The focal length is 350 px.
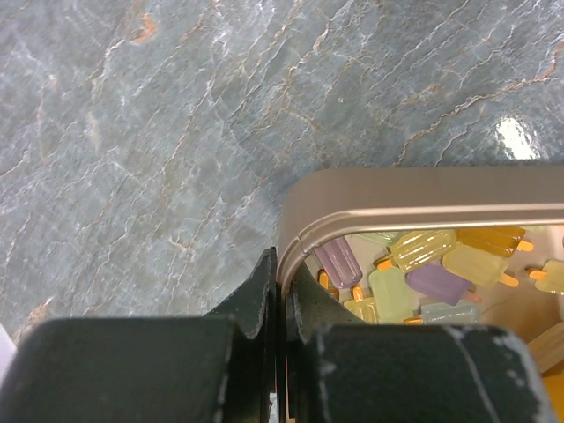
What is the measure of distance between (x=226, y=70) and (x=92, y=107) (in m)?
0.101

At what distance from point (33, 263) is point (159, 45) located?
201 mm

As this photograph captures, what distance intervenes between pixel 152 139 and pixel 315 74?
0.375 feet

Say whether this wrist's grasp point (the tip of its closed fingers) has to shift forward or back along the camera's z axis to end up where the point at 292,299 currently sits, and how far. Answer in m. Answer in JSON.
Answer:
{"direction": "back", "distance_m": 0.057}

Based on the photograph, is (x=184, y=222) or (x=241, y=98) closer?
(x=241, y=98)

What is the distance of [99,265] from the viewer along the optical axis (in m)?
0.259

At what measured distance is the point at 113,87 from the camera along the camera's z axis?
0.744 feet

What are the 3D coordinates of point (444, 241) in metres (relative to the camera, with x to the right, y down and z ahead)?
(0.066, 0.012, 0.145)

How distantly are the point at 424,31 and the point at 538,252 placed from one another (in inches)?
4.77

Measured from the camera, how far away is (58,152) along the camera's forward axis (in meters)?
0.248

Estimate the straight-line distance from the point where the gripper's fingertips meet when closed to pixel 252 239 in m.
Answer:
0.076

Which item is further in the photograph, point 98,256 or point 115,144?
point 98,256

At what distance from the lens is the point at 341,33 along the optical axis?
0.186m

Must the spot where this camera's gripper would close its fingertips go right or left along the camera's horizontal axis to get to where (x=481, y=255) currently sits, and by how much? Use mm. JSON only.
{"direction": "right", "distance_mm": 84}

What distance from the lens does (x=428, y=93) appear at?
7.13 inches

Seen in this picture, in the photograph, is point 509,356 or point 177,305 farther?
point 177,305

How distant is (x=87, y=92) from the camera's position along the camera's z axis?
0.232 metres

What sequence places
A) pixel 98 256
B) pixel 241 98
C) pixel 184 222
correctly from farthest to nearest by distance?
1. pixel 98 256
2. pixel 184 222
3. pixel 241 98

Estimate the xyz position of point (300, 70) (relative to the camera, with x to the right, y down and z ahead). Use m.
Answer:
(0.008, -0.081, 0.195)

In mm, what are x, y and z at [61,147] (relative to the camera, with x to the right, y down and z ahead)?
(-163, -47, 246)

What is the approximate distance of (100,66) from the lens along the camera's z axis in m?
0.226

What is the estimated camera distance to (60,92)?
23.8 centimetres

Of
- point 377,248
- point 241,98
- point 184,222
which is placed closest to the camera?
point 377,248

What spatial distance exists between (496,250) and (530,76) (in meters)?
0.093

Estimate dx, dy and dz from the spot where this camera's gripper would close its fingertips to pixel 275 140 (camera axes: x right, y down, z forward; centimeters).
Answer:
(-0.5, -6.2, 5.7)

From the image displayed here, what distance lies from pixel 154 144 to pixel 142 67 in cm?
4.8

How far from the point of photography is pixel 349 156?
7.78 inches
